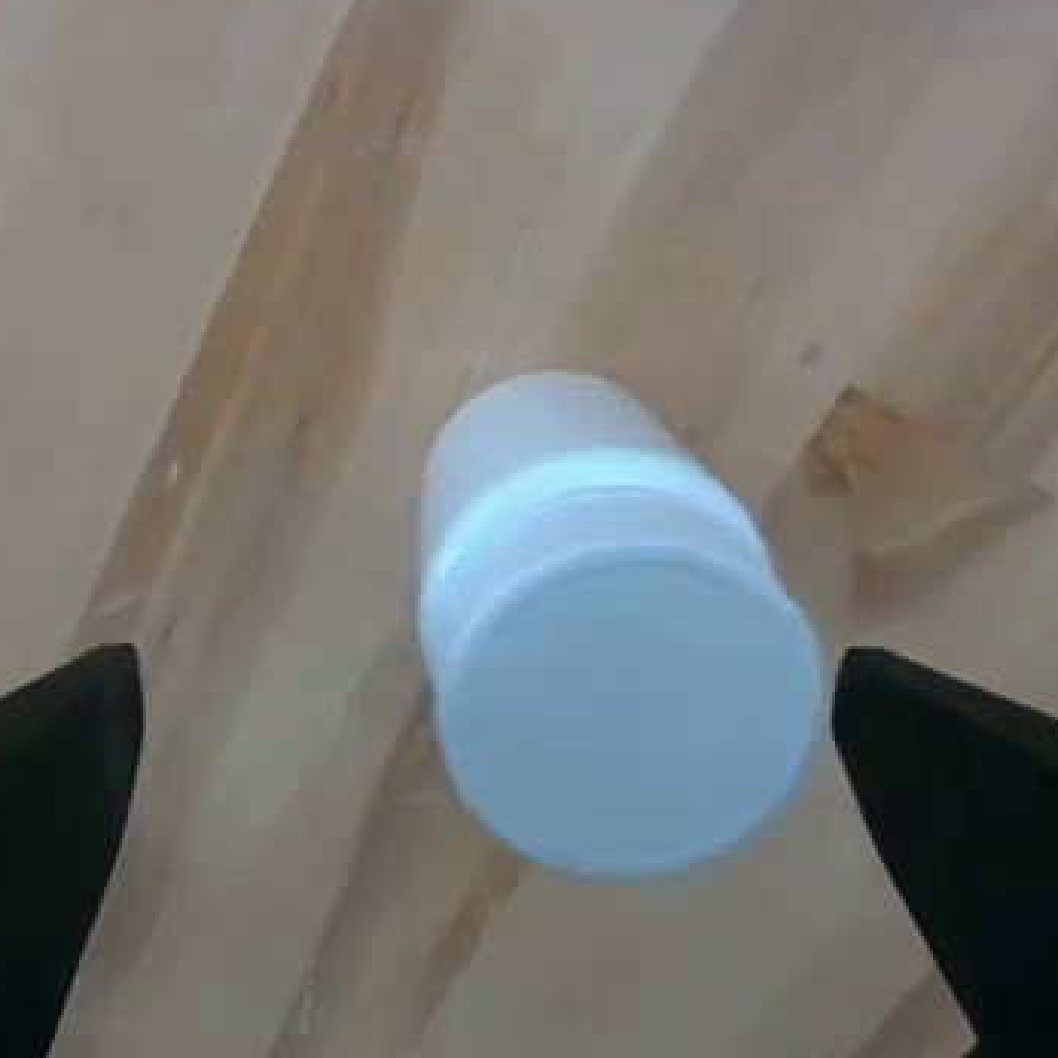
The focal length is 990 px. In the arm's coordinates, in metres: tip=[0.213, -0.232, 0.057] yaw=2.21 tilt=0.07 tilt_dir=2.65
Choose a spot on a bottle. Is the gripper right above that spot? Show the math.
Bottle: pixel (608, 620)
Going straight down, the gripper lands at: (495, 690)
Offset right in the image ≈ 0.009 m
Offset up in the image ≈ 0.013 m
Image right, in the arm's axes = (cos(yaw), sin(yaw)) = (cos(2.21), sin(2.21)) = (-0.597, 0.803)
Image up, in the arm's axes = (-sin(yaw), cos(yaw)) = (-0.803, -0.597)
Move = offset right × image right + offset up × image up = 0.009 × (-0.597, 0.803) + 0.013 × (-0.803, -0.597) = (-0.016, -0.001) m
Target = tip + move = (0.213, -0.232) + (-0.016, -0.001) = (0.197, -0.233) m
Distance to move = √((-0.016)² + (-0.001)²) = 0.016 m
Lined up (within 0.02 m)? 0.016 < 0.02, so yes
